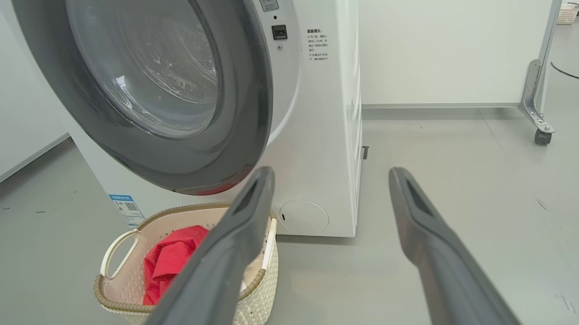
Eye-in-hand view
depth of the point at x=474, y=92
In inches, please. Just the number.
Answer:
37.5
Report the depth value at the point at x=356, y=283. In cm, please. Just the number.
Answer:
56.7
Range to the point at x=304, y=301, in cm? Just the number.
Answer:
55.5
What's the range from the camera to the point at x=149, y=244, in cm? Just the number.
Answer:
59.8
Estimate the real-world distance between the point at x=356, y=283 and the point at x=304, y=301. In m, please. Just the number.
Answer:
0.109
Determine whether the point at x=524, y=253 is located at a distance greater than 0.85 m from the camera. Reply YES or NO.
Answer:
NO
